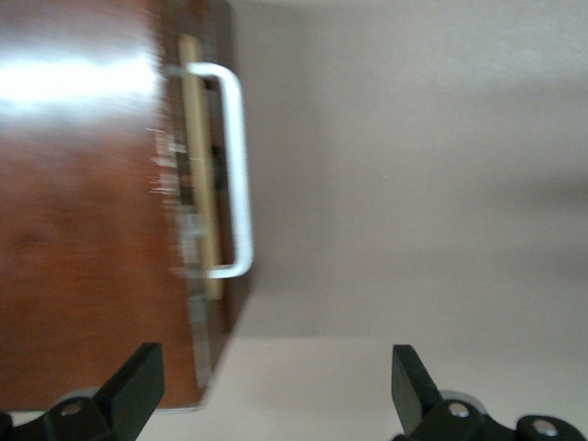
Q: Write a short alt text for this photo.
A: Blurry brown wooden panel beside pale surfaces
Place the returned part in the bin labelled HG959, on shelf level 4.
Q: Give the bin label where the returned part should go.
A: HG959
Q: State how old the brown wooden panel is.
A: Can't tell from the photo
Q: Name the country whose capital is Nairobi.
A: Nairobi is the capital of Kenya.
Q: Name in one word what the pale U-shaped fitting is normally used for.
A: Pulling
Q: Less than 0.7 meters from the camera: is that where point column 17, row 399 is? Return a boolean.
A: True
